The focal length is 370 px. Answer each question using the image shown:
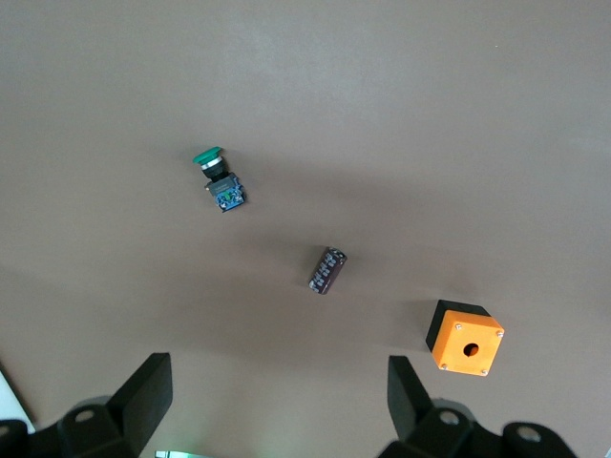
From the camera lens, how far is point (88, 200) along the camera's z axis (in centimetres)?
50.2

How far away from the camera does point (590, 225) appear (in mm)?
514

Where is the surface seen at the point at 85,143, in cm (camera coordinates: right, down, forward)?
(-29.1, -11.4, 47.8)

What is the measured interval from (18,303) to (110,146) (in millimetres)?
290

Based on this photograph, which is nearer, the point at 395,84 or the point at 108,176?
the point at 395,84

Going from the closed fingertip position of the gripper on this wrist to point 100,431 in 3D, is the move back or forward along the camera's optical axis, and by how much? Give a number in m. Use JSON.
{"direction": "back", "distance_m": 0.061}

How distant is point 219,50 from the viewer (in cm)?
44.6

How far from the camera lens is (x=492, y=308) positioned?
0.552 meters

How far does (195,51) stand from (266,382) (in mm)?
490

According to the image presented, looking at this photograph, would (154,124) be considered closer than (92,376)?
Yes

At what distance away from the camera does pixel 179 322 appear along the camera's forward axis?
559 mm

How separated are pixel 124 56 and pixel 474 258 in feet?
1.752

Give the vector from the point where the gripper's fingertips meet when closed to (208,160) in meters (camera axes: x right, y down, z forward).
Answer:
(-0.112, -0.146, 0.292)

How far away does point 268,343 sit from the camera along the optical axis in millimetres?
570

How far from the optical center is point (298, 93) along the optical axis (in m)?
0.461

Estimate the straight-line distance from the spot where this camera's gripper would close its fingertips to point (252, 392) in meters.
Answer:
0.486

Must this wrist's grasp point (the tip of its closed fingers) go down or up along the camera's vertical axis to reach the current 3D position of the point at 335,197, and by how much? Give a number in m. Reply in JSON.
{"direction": "up", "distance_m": 0.105}

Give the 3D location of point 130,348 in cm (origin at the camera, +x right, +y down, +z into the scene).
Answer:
(-27.7, 18.5, 57.3)

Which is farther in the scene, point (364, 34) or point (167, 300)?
point (167, 300)

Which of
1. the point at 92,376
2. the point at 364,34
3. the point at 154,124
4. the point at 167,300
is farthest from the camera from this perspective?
the point at 92,376

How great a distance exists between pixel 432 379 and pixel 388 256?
0.755 feet

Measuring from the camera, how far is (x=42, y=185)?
495 millimetres

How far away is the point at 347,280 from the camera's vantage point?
21.17 inches

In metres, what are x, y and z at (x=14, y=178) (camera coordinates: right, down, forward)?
(-0.394, -0.069, 0.492)

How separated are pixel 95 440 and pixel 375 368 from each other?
539 millimetres

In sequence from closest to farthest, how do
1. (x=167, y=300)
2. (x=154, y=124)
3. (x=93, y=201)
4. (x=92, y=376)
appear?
1. (x=154, y=124)
2. (x=93, y=201)
3. (x=167, y=300)
4. (x=92, y=376)

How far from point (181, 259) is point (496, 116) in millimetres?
465
